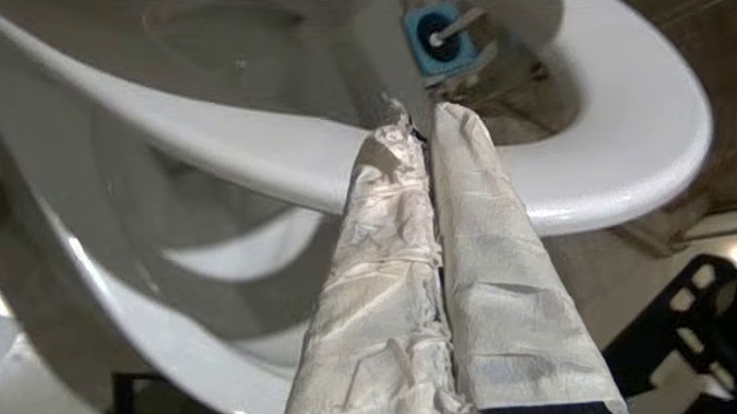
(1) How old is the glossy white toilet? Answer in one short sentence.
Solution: I can't tell its age from the photo.
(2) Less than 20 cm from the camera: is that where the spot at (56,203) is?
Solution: No
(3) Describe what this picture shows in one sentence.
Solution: Two gripper fingers covered in wrinkled whitish wrapping reach toward a glossy white toilet, with a blue square object with a dark round middle beyond them and a black part with cutouts at the right.
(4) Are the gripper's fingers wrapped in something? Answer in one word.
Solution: Yes
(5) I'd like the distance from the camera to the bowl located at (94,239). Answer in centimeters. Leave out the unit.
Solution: 51.2
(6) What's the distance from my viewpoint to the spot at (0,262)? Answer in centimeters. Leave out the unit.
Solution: 87.7
